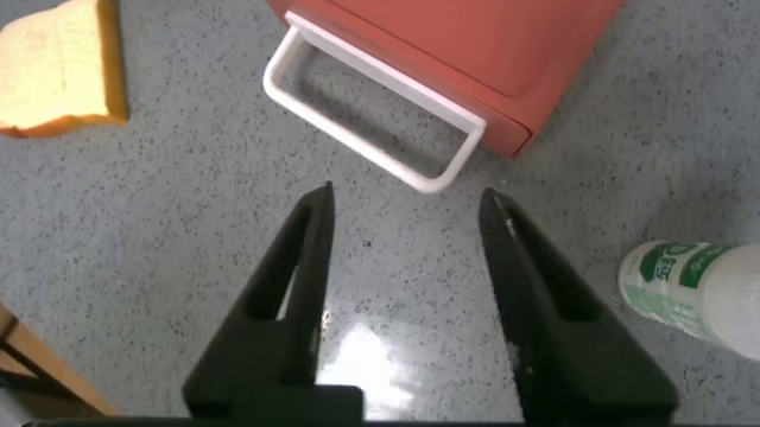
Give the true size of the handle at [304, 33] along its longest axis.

0.148 m.

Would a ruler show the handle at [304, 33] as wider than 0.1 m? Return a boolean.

False

